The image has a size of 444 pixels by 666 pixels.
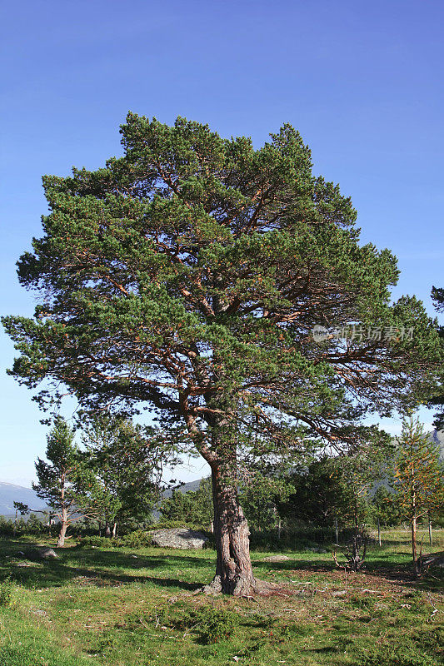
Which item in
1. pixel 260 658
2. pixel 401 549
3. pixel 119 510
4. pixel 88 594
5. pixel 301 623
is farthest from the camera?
pixel 119 510

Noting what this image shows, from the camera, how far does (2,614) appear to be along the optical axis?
29.6ft

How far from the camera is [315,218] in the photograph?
15.0 meters

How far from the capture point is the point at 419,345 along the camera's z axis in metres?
13.1

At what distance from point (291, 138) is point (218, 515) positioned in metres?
12.7

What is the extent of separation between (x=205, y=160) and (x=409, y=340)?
861 centimetres

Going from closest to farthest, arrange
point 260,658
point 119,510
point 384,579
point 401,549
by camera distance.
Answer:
point 260,658 → point 384,579 → point 401,549 → point 119,510

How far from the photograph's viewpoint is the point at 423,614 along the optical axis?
11188mm

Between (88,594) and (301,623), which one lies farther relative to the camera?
(88,594)

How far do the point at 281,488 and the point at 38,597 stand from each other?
24.0 ft

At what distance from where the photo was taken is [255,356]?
11.8 m

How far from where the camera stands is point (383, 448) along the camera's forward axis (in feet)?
48.7

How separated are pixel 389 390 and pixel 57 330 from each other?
1021 cm

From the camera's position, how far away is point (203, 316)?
13367 millimetres

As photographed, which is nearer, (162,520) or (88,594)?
(88,594)

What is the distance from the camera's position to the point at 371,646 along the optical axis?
29.2 ft

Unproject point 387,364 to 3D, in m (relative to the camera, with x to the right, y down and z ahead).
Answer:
(5.11, 0.96, 14.25)

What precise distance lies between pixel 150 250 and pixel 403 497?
43.0ft

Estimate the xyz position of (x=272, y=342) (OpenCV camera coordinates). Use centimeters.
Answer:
(135, 26, 1231)

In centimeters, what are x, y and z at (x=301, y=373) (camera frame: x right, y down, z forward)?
(211, 107, 1222)

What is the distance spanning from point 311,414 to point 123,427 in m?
6.96

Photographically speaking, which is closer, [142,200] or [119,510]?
[142,200]

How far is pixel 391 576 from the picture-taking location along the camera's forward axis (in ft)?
56.4
